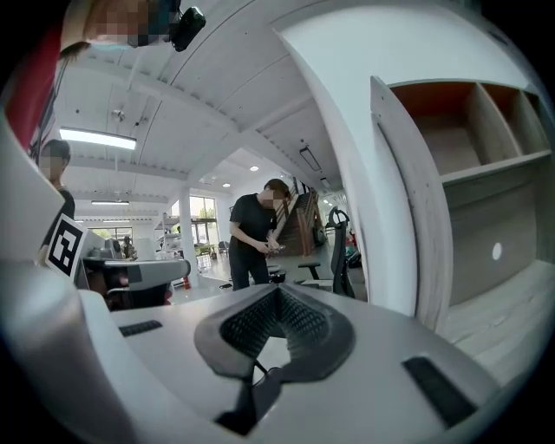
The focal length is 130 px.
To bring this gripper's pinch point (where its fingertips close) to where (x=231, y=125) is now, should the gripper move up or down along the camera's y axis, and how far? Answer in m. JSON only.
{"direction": "up", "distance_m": 1.500}

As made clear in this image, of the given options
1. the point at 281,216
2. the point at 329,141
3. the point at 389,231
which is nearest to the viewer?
the point at 389,231

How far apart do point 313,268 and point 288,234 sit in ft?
10.280

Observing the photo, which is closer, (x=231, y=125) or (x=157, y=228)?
(x=231, y=125)

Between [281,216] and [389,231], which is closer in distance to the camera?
[389,231]

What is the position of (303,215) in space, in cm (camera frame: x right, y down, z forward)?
(62.0, -17.4, 327.8)

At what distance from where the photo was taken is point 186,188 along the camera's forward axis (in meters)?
3.055

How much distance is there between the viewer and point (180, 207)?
2.884m

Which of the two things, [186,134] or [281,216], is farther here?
[281,216]

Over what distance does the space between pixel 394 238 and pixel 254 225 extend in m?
1.048

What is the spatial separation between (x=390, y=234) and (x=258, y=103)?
2.149m

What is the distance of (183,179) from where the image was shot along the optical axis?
8.939 ft

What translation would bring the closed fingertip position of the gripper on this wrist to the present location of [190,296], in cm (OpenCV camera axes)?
(-179.5, 145.6, 206.6)

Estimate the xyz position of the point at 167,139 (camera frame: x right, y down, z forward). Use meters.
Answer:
(-1.868, -1.404, 1.593)

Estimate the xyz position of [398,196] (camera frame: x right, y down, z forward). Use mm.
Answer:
(294, -64, 253)

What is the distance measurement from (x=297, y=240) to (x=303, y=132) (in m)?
2.847

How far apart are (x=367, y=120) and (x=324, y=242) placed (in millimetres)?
4629

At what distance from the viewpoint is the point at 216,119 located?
4.612 ft

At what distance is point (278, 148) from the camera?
263.6 centimetres

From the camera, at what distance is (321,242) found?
4261mm

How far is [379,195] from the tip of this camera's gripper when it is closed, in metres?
0.335

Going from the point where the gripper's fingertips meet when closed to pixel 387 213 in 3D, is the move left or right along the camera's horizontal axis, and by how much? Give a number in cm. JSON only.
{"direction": "right", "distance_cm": 27.6}

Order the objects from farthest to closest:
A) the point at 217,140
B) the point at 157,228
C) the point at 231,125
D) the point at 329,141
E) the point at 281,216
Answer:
the point at 281,216, the point at 157,228, the point at 329,141, the point at 217,140, the point at 231,125

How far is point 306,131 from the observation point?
86.27 inches

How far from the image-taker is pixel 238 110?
151.0cm

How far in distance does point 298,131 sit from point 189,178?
2.689 metres

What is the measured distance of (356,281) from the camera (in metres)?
1.371
